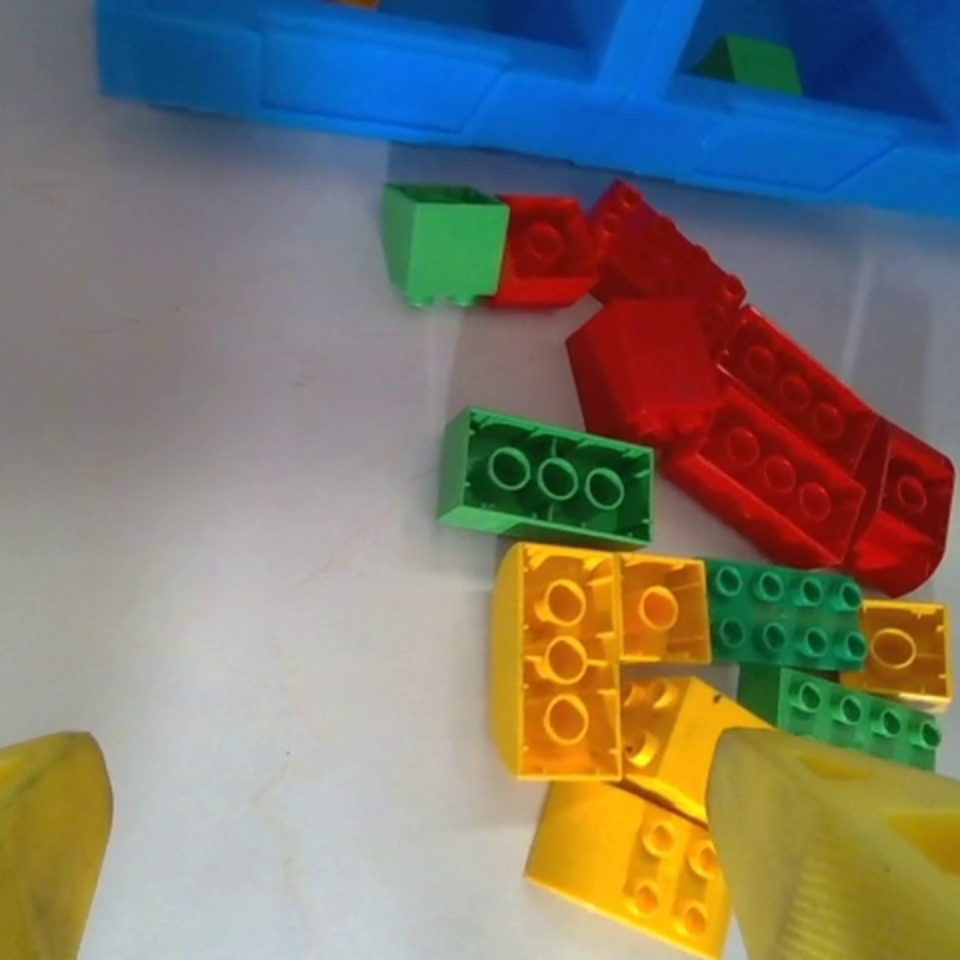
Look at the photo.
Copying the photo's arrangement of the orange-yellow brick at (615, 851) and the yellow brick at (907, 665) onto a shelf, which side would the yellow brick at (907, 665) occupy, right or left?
Right.

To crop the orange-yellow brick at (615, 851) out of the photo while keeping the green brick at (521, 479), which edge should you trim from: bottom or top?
Bottom.

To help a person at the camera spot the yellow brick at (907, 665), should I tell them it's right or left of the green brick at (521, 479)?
Right.

